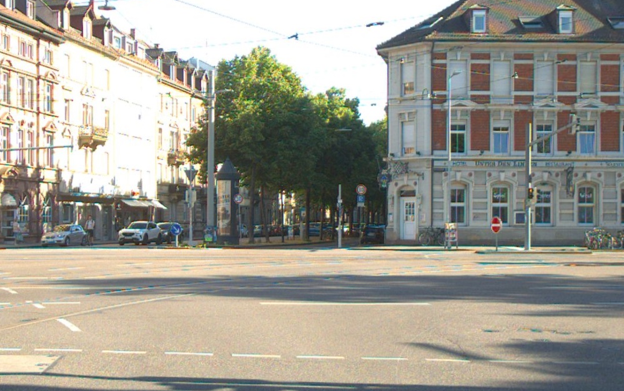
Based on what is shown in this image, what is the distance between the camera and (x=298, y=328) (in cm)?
1332

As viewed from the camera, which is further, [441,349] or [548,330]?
[548,330]

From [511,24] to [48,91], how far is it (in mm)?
33855

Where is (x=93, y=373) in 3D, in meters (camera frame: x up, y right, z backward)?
(-1.54, -1.99, -9.02)

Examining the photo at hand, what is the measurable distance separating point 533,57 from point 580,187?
7709 mm

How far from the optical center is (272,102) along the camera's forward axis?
6850 cm

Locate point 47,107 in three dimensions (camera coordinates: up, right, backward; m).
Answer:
(6.18, -19.53, -73.37)

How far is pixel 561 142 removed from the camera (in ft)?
196

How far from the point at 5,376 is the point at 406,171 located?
52.0 m

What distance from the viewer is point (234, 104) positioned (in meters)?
67.6

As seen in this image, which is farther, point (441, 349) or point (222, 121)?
point (222, 121)

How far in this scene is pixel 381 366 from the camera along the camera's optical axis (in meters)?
10.2

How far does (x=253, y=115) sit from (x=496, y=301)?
5127 centimetres

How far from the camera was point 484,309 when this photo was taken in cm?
1633

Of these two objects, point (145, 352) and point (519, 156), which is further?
point (519, 156)

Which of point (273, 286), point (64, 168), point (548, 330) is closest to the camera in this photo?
point (548, 330)

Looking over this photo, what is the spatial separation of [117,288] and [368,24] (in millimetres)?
8363

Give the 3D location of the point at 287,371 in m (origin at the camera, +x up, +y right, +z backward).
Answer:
(-1.60, -0.23, -9.60)

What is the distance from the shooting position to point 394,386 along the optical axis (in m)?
9.10

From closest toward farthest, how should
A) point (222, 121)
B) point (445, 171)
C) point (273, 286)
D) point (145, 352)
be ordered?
point (145, 352) < point (273, 286) < point (445, 171) < point (222, 121)

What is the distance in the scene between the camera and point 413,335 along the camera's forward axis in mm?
12940

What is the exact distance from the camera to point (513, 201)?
59.3 m

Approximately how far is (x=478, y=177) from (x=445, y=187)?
6.56 ft
